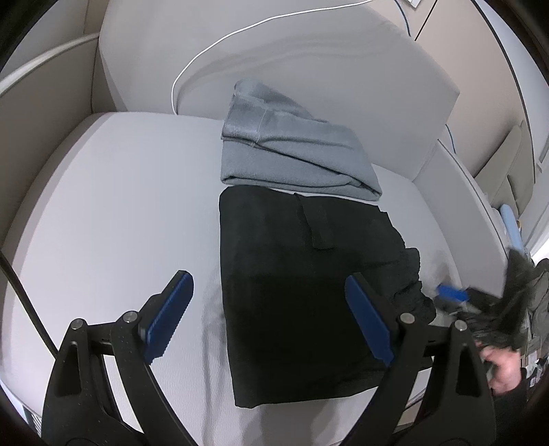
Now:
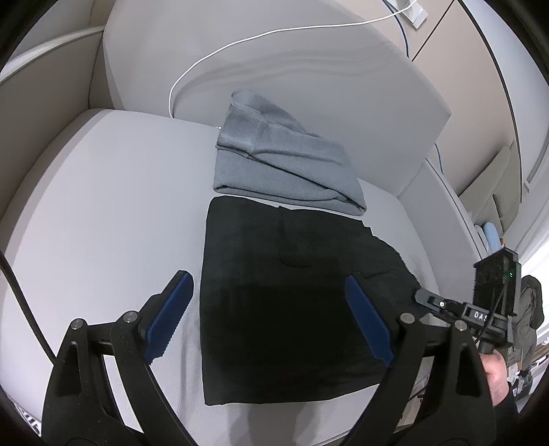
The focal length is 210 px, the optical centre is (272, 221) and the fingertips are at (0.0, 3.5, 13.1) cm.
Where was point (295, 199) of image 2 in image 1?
[307, 186]
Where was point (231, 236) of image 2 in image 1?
[247, 226]
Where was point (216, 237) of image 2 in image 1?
[232, 228]
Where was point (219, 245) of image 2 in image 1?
[235, 235]
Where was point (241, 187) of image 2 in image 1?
[249, 177]
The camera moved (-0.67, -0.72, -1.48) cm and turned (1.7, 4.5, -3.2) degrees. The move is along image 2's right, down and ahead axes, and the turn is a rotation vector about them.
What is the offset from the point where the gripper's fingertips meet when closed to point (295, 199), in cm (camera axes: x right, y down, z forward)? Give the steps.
Match in image 1: (307, 186)
Lens distortion: small
Corrected for the turn = (307, 186) rotated by (-1.7, -4.5, 3.2) degrees = (292, 194)
Parallax in y = 194 - 199 = -5 px, too small to triangulate
Depth by eye ≈ 37.8 cm
Right of the camera = (x - centre x) * depth / focal length = (295 - 272) * 37.8 / 210 = 4.1 cm
Down from the camera = (y - centre y) * depth / focal length = (199 - 221) * 37.8 / 210 = -4.0 cm
From the fingertips = (right, down, depth) - fingertips = (4.1, -4.0, 37.8) - (0.0, 3.5, 13.1) = (4.1, -7.5, 24.7) cm
Between the fingers? no
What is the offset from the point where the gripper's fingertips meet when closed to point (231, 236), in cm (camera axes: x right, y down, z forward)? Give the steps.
Match in image 1: (247, 226)
Lens distortion: too large to triangulate
Depth by eye ≈ 25.8 cm
Right of the camera = (x - centre x) * depth / focal length = (231 - 272) * 25.8 / 210 = -5.0 cm
Down from the camera = (y - centre y) * depth / focal length = (236 - 221) * 25.8 / 210 = 1.8 cm
From the fingertips = (right, down, depth) - fingertips = (-5.0, 1.8, 25.8) - (0.0, 3.5, 13.1) = (-5.0, -1.7, 12.7) cm
Between the fingers? no
